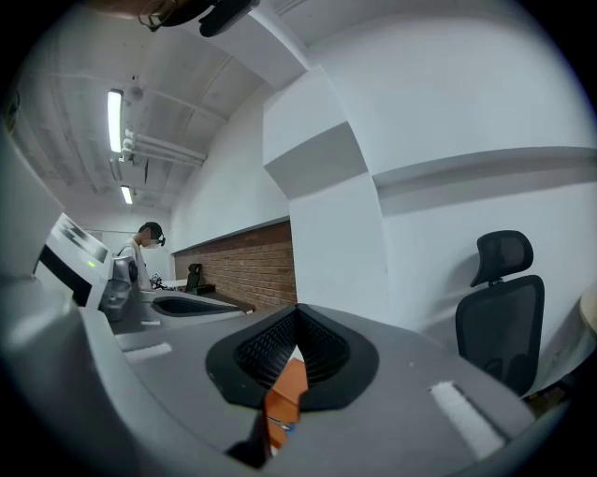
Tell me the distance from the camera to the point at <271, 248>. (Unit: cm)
Its depth is about 104.7 centimeters.
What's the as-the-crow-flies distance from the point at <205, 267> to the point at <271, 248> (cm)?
Looks like 151.6 centimeters.
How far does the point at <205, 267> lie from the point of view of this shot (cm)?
Approximately 188.6 centimeters.
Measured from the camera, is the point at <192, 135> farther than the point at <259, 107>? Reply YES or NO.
YES
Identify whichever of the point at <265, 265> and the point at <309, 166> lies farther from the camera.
The point at <265, 265> is further.
